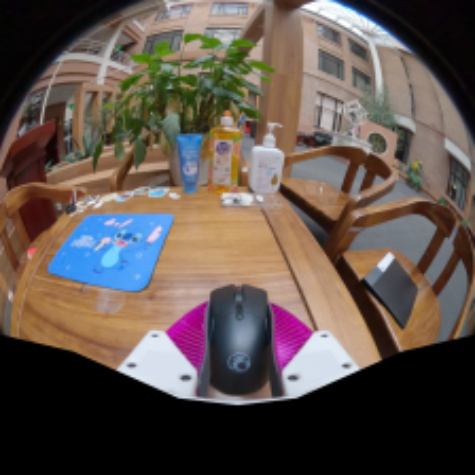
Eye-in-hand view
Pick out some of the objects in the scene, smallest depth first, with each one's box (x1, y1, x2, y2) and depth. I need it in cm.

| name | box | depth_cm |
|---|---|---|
| blue mouse pad | [49, 214, 174, 291] | 27.2 |
| yellow liquid bottle | [208, 110, 242, 193] | 40.3 |
| blue squeeze tube | [176, 134, 204, 193] | 41.6 |
| white pump bottle | [248, 123, 284, 193] | 45.2 |
| wooden chair | [280, 146, 399, 233] | 87.6 |
| wooden chair | [110, 148, 170, 191] | 145.4 |

